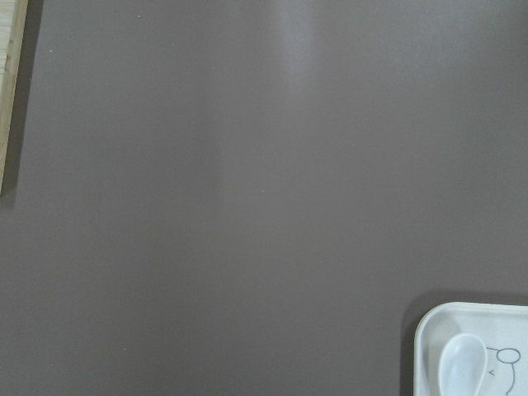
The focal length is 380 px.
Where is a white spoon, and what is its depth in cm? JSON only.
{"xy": [464, 356], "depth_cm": 29.6}
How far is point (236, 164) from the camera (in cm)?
33.3
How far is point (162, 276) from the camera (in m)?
0.32
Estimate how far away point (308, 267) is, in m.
0.32
